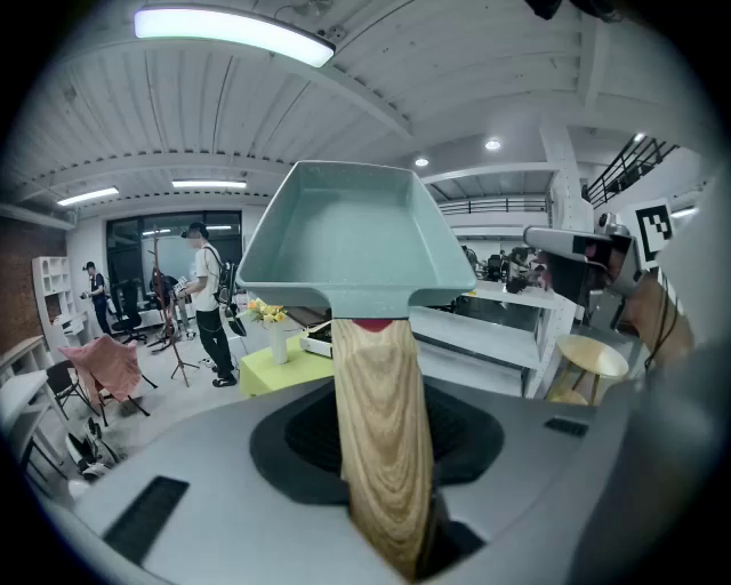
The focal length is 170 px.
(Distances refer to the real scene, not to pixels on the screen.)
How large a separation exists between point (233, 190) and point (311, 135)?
8.631 feet

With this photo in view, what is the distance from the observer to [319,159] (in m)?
2.38

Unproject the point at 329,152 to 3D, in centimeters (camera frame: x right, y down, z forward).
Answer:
(-58.5, -214.5, 219.9)

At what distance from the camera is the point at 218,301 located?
141.0 cm

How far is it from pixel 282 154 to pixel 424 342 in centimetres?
348.3

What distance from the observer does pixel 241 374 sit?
746 mm

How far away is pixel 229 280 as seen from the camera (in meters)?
1.42

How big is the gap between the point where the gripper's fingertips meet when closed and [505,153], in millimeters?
2347

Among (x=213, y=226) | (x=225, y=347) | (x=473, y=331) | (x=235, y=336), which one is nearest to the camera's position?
(x=473, y=331)

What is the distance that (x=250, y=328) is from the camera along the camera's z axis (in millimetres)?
2879

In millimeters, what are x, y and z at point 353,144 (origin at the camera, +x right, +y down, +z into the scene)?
(-201, -2115, 2029)

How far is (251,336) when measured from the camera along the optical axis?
2595 millimetres

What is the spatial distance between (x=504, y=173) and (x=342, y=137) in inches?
81.35

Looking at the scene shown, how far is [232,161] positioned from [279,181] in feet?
4.27

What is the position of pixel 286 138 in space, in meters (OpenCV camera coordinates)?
(-1.084, -2.039, 1.719)

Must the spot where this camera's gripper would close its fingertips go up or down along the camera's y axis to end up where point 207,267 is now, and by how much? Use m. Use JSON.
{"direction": "up", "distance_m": 0.278}

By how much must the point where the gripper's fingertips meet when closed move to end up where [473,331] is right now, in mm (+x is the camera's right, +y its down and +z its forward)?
(917, 301, 1238)

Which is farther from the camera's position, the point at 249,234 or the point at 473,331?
the point at 249,234

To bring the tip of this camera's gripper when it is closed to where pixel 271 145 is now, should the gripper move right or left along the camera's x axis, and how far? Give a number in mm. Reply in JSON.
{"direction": "left", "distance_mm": 1358}

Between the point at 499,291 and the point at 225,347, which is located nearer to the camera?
the point at 499,291

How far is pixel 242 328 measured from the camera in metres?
1.71

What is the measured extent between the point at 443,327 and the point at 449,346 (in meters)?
0.73

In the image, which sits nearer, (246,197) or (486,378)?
(486,378)

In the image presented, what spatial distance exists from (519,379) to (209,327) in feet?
10.45

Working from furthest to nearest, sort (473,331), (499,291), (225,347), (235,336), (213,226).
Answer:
(213,226), (235,336), (225,347), (473,331), (499,291)

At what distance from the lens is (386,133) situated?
5.788 feet

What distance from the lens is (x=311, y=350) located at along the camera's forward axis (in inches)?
32.15
